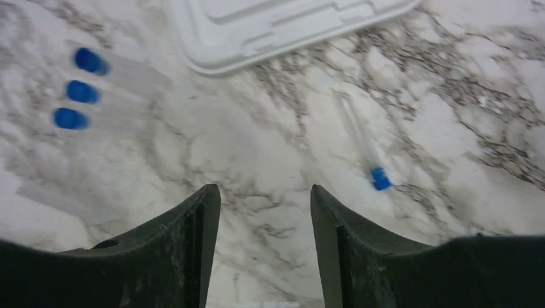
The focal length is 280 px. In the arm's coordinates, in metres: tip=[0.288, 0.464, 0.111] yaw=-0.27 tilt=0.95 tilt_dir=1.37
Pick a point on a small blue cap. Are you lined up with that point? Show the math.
Small blue cap: pixel (381, 182)
Spot straight below the gripper: (278, 185)
Offset right in the image ~ 0.083 m
Offset up in the image ~ 0.002 m
Image right, in the arm's axes = (cos(yaw), sin(yaw)) = (cos(-0.27), sin(-0.27)) = (0.964, -0.267)
Image up, in the arm's axes = (-sin(yaw), cos(yaw)) = (0.267, 0.964)
Move = offset right * image right + offset up * image up = 0.083 * (0.964, -0.267) + 0.002 * (0.267, 0.964) = (0.081, -0.020) m
New position = tip + move = (0.288, 0.464) + (0.081, -0.020) = (0.369, 0.444) m
Distance to move = sqrt(0.081**2 + (-0.020)**2) = 0.083 m
Lined up (within 0.02 m)? 0.083 >= 0.02, so no
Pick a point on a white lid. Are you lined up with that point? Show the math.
White lid: pixel (233, 32)
Spot straight below the gripper: (278, 185)
Offset right in the image ~ -0.035 m
Offset up in the image ~ 0.125 m
Image right, in the arm's axes = (cos(yaw), sin(yaw)) = (cos(-0.27), sin(-0.27)) = (0.964, -0.267)
Image up, in the arm's axes = (-sin(yaw), cos(yaw)) = (0.267, 0.964)
Move = offset right * image right + offset up * image up = -0.035 * (0.964, -0.267) + 0.125 * (0.267, 0.964) = (0.000, 0.130) m
New position = tip + move = (0.288, 0.464) + (0.000, 0.130) = (0.288, 0.594) m
Distance to move = sqrt(0.000**2 + 0.130**2) = 0.130 m
Lined up (within 0.02 m)? 0.130 >= 0.02, so no
